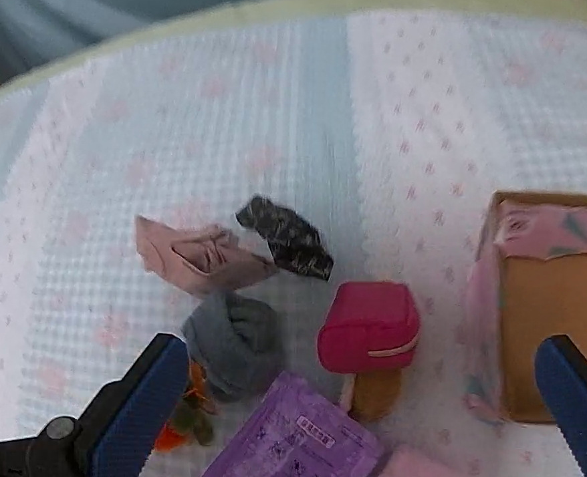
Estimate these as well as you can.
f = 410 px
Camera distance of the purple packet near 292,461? 30.4 centimeters
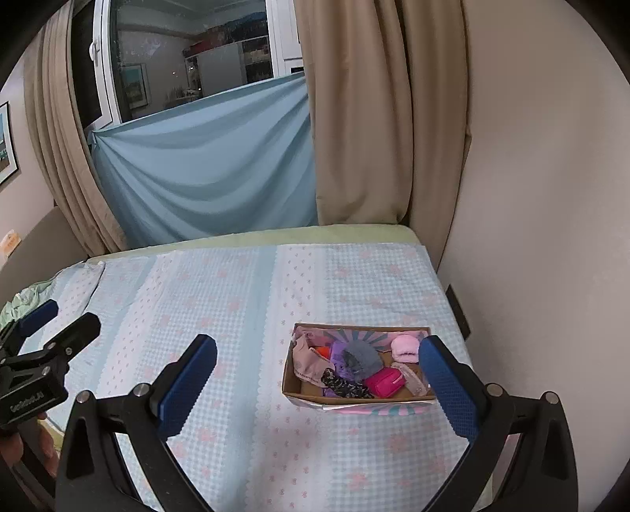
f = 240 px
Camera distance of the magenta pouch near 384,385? 42.2 centimeters
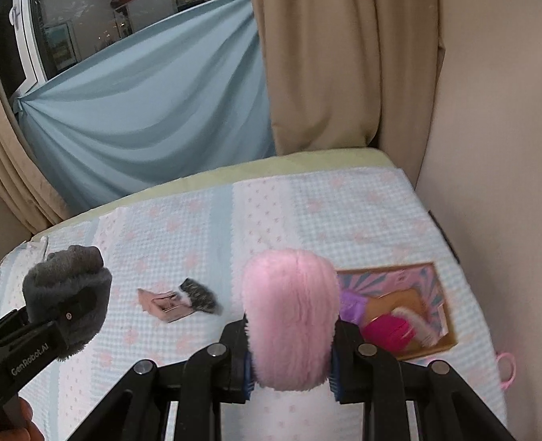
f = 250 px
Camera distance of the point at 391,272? 39.6 centimeters
